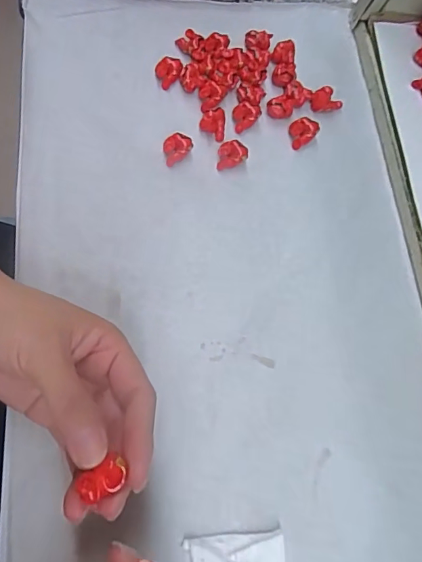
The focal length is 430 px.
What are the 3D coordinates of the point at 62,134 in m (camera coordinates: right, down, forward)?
(-0.109, -0.109, 0.287)

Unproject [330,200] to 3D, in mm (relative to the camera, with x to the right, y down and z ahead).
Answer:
(82, -62, 313)

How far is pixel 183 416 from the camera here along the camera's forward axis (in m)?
0.266

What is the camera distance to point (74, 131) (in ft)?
0.950

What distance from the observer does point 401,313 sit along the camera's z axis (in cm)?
31.1

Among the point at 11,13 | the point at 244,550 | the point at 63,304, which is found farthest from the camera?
the point at 11,13

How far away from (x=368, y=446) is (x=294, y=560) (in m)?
0.075

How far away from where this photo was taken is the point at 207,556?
0.812 ft

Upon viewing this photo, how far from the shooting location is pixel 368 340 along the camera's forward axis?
0.302 meters

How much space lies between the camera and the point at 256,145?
0.318m

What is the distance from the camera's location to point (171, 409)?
265 mm

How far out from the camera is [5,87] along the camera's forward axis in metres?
1.384

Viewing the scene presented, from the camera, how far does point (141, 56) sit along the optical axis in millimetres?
305

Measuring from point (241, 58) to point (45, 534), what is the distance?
338mm

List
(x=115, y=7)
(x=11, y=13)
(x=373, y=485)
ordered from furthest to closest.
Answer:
(x=11, y=13), (x=115, y=7), (x=373, y=485)

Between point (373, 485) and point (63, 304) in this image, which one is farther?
point (373, 485)

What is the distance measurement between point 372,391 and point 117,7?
33.6 centimetres

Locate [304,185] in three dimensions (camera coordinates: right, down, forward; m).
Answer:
(0.065, -0.073, 0.313)

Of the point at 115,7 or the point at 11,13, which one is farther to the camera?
the point at 11,13

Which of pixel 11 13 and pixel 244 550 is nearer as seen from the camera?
pixel 244 550

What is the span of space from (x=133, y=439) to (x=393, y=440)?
0.574 ft

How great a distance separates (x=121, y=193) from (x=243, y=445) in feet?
0.574

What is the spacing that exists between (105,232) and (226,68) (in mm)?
162
